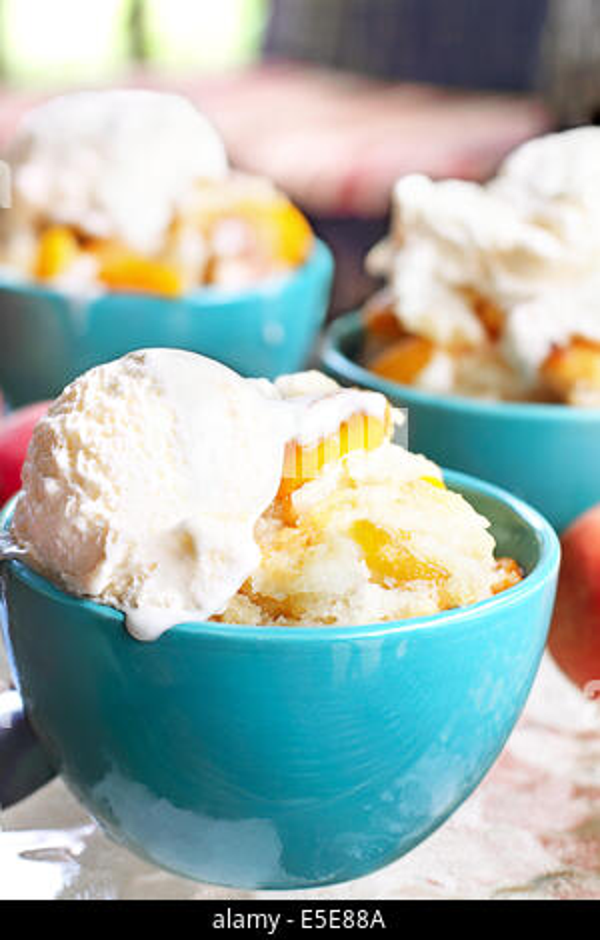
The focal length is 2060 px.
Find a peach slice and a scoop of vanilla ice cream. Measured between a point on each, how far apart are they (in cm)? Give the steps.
Peach slice: pixel (333, 449), depth ≈ 43.5 cm
Scoop of vanilla ice cream: pixel (165, 479), depth ≈ 41.7 cm
Difference in the image plane ≈ 3.5 cm
Depth difference = 43.5 - 41.7 = 1.8 cm
Distance = √(difference in the image plane² + depth difference²) = √(3.5² + 1.8²) = 3.9 cm
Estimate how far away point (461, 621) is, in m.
0.413
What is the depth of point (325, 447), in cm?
43.3
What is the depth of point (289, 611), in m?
0.421
